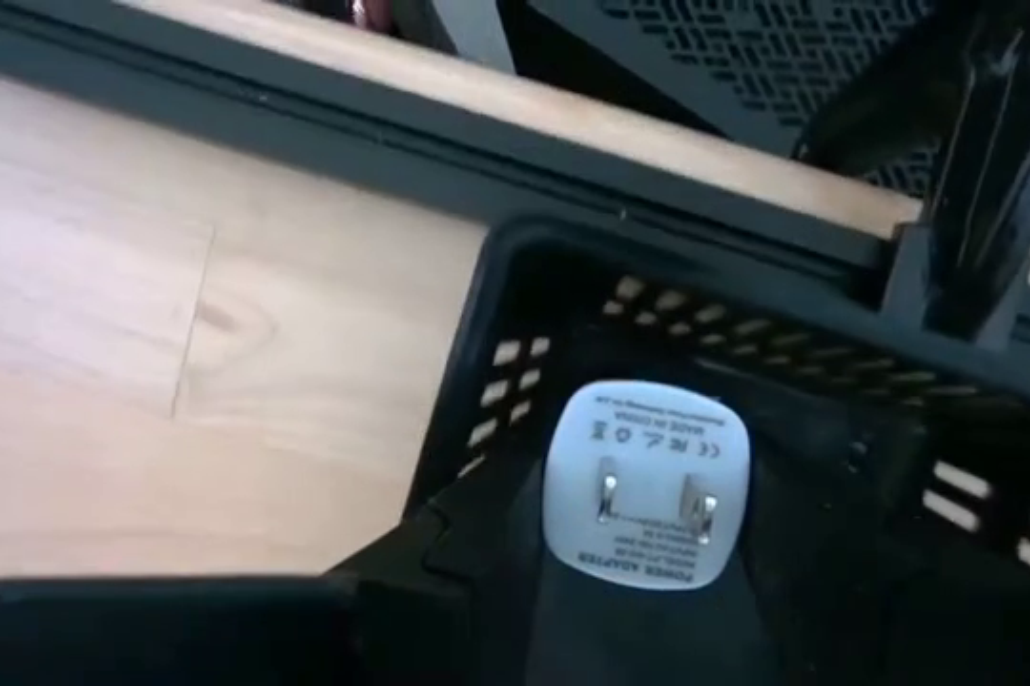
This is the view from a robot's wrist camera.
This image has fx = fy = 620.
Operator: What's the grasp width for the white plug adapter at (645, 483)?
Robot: 3.0 cm
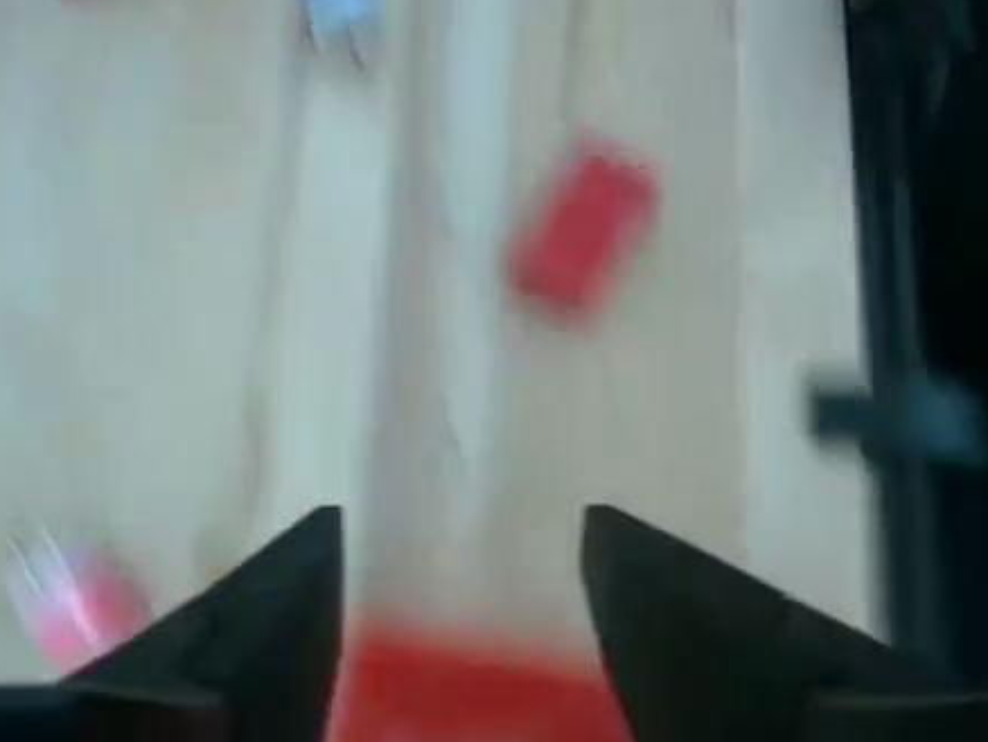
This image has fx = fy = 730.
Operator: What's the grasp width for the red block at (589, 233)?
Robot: 3.6 cm
